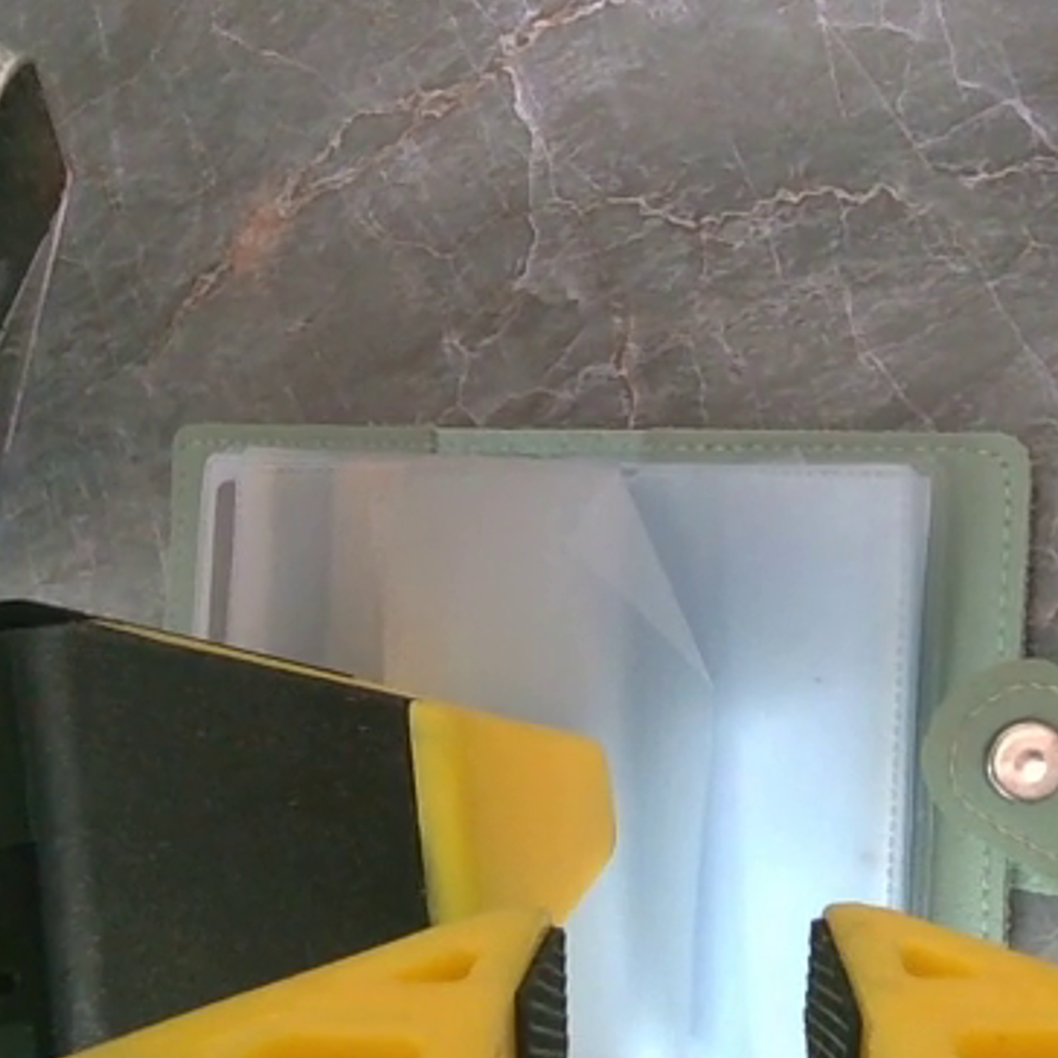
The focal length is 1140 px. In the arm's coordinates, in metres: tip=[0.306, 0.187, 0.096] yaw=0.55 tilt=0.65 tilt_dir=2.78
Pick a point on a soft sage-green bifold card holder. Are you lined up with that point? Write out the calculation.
Soft sage-green bifold card holder: at (777, 617)
Spot straight below the gripper: (912, 796)
Gap right in the image ≈ -0.020 m
Gap up in the image ≈ 0.025 m
Image right, in the arm's axes = (cos(yaw), sin(yaw)) = (cos(0.55), sin(0.55)) = (0.853, 0.523)
Image up, in the arm's axes = (-sin(yaw), cos(yaw)) = (-0.523, 0.853)
Move = gap right × image right + gap up × image up = -0.020 × (0.853, 0.523) + 0.025 × (-0.523, 0.853) = (-0.030, 0.011) m
Goal = tip + move = (0.306, 0.187) + (-0.030, 0.011) = (0.276, 0.198) m
Distance to move = √((-0.030)² + 0.011²) = 0.032 m
Lined up (within 0.02 m)? 0.032 ≥ 0.02, so no
